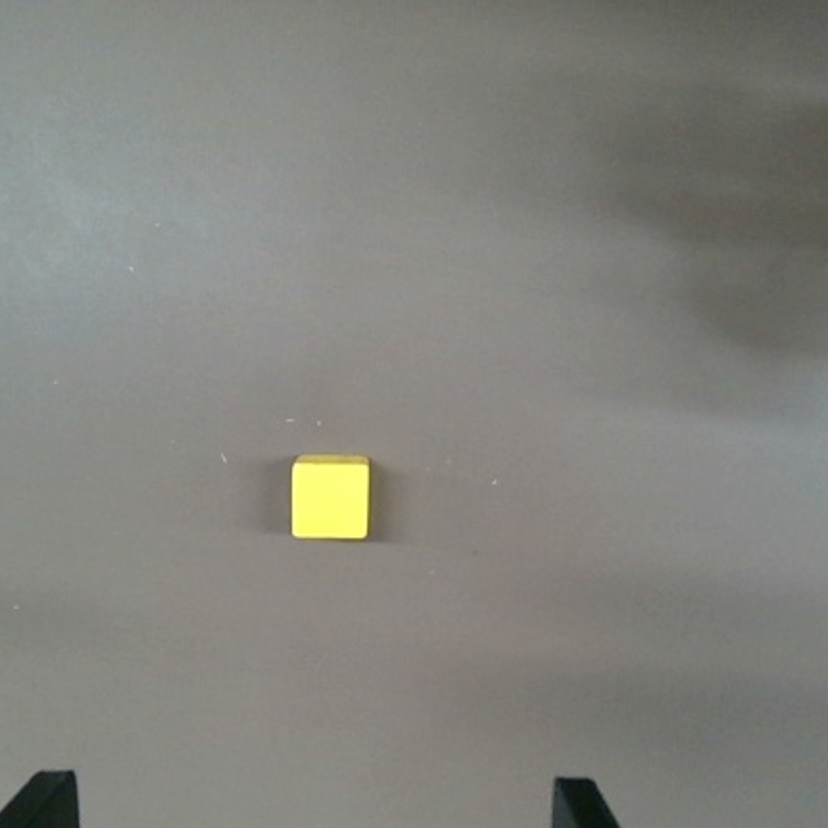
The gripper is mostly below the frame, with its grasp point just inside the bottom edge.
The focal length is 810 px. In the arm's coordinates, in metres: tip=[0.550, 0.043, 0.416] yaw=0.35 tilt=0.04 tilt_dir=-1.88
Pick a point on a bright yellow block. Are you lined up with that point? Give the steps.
Bright yellow block: pixel (332, 484)
Where the gripper would land: (366, 512)
Offset right in the image ~ -0.022 m
Offset up in the image ~ 0.020 m
Image right, in the arm's axes = (cos(yaw), sin(yaw)) = (cos(0.35), sin(0.35)) = (0.939, 0.343)
Image up, in the arm's axes = (-sin(yaw), cos(yaw)) = (-0.343, 0.939)
Move = offset right * image right + offset up * image up = -0.022 * (0.939, 0.343) + 0.020 * (-0.343, 0.939) = (-0.028, 0.011) m
New position = tip + move = (0.550, 0.043) + (-0.028, 0.011) = (0.522, 0.054) m
Length of the move = sqrt((-0.028)**2 + 0.011**2) = 0.030 m
Lined up (within 0.02 m)? 0.030 >= 0.02, so no
